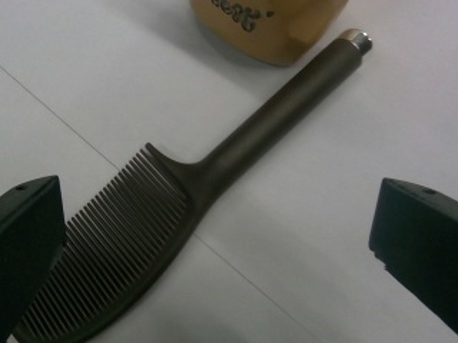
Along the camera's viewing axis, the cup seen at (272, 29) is 14.0 centimetres out.
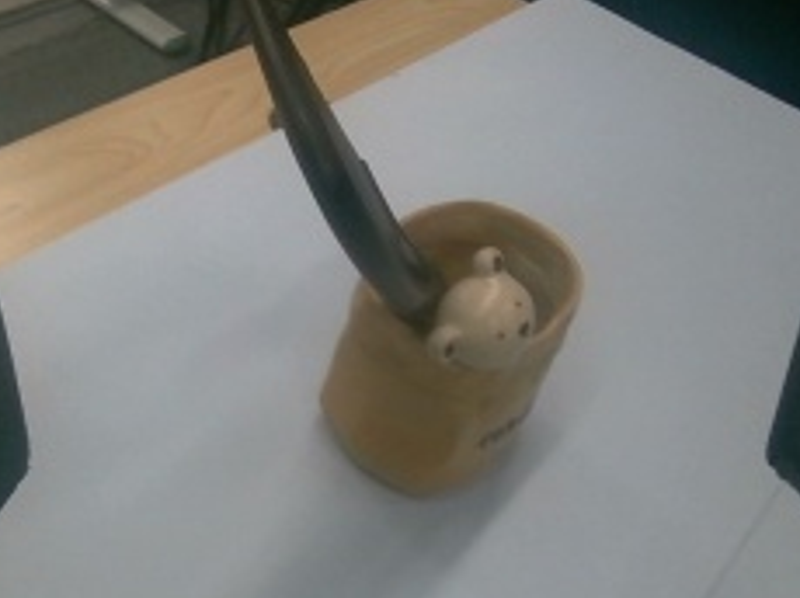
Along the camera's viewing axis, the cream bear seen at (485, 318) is 20.7 centimetres out.
